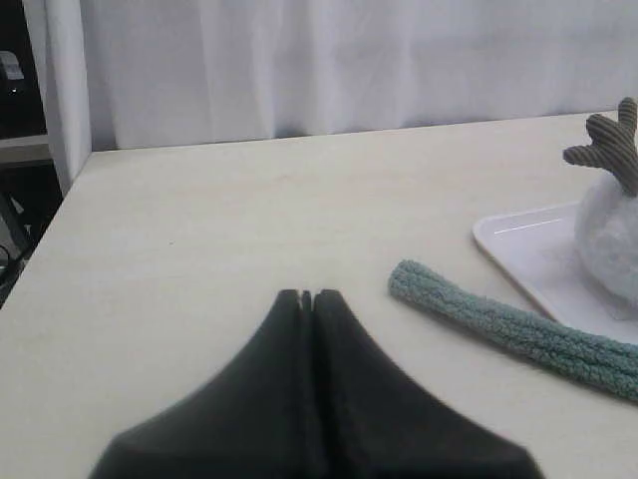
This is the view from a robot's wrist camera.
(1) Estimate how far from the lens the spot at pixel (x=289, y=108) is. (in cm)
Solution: 67.5 centimetres
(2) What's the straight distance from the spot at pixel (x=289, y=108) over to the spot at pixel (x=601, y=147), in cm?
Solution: 42.0 centimetres
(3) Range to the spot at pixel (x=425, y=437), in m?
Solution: 0.060 metres
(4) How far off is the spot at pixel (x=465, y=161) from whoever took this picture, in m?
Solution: 0.606 metres
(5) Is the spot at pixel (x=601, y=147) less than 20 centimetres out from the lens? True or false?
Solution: false
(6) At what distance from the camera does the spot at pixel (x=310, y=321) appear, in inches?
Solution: 4.1 inches
